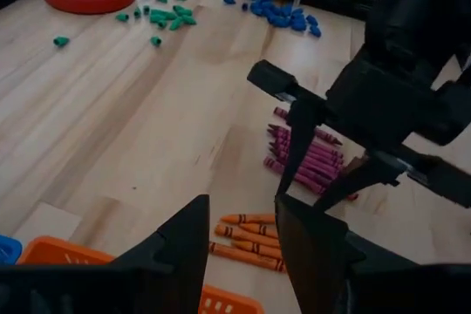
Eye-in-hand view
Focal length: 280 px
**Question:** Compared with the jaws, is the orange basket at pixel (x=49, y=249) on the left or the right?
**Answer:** Left

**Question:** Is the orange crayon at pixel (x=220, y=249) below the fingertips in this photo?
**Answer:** Yes

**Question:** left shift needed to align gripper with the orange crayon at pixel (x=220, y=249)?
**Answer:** Yes

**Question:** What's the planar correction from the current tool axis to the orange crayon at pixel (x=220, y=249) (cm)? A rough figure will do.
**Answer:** Left: 1 cm; down: 10 cm

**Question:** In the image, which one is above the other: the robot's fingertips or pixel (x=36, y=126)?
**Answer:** Pixel (x=36, y=126)

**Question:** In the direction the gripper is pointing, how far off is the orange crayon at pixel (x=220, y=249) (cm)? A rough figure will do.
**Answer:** 11 cm

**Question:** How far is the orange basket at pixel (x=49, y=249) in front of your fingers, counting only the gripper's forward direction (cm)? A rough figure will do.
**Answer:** 5 cm

